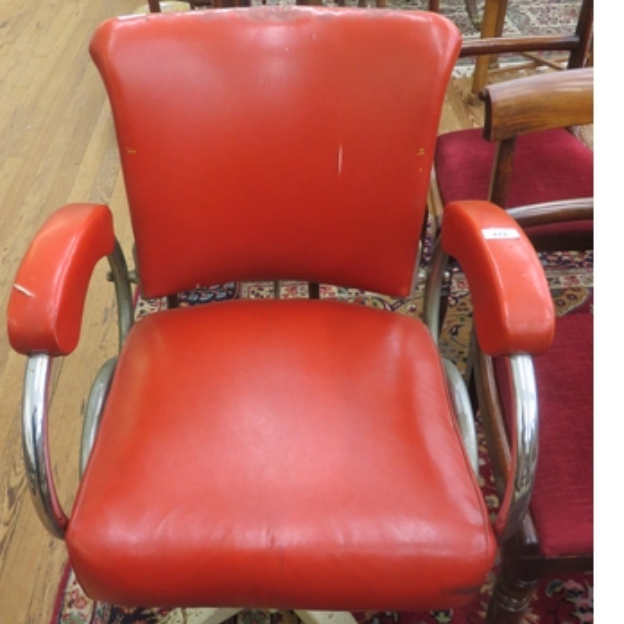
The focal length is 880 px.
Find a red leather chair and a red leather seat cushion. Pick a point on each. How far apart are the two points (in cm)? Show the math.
Red leather chair: pixel (278, 379), depth: about 126.1 cm
Red leather seat cushion: pixel (278, 465), depth: about 115.7 cm
Difference in the image plane: about 10.7 cm
Depth difference = 126.1 - 115.7 = 10.4 cm
Straight-line distance = sqrt(difference in the image plane^2 + depth difference^2) = sqrt(10.7^2 + 10.4^2) = 14.9 cm
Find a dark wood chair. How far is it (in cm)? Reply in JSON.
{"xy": [560, 454], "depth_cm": 120.6}
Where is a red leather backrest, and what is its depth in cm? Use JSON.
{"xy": [277, 140], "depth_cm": 126.2}
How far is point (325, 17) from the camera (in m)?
1.212
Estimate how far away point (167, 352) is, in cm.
131.2
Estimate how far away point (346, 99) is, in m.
1.226
